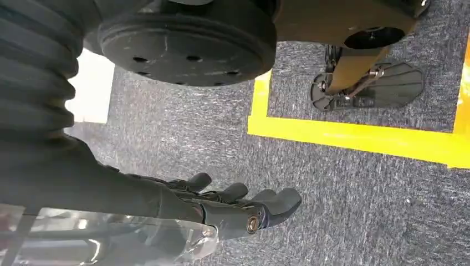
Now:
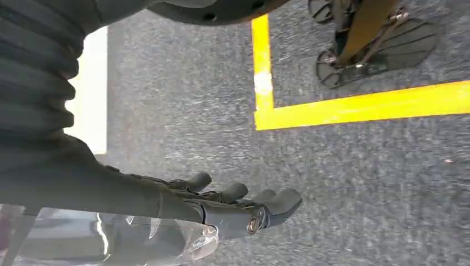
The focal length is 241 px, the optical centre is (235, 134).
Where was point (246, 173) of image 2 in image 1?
[231, 172]
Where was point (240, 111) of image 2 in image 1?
[236, 112]
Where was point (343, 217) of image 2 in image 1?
[308, 230]
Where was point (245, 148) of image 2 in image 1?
[234, 148]
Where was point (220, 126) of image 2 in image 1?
[216, 122]
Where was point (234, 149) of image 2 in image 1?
[224, 146]
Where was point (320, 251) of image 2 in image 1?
[283, 255]
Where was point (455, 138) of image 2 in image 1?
[418, 182]
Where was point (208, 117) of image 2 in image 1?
[206, 111]
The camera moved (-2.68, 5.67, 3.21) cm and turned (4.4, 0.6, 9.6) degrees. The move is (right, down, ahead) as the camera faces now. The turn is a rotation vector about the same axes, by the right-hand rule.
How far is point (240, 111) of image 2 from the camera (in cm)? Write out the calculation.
Match in image 1: (236, 112)
Lens distortion: small
Corrected for the turn = (236, 112) rotated by (-4.4, -0.6, -9.6) degrees = (231, 131)
Disparity in y = 131 − 111 = 20 px
Pixels from centre = 131 − 134 = -3 px
Depth = (focal length × move down − pixels from centre × move ahead) / disparity = (241 × 5.67 − (-3) × 3.21) / 20 = (1366.47 − (-9.63)) / 20 = 1376.1 / 20 = 68.8 cm
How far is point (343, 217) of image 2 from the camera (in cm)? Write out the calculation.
Match in image 1: (308, 230)
Lens distortion: small
Corrected for the turn = (308, 230) rotated by (-4.4, -0.6, -9.6) degrees = (325, 238)
Disparity in y = 238 − 217 = 21 px
Pixels from centre = 238 − 134 = 104 px
Depth = (focal length × move down − pixels from centre × move ahead) / disparity = (241 × 5.67 − 104 × 3.21) / 21 = (1366.47 − 333.84) / 21 = 1032.63 / 21 = 49.2 cm
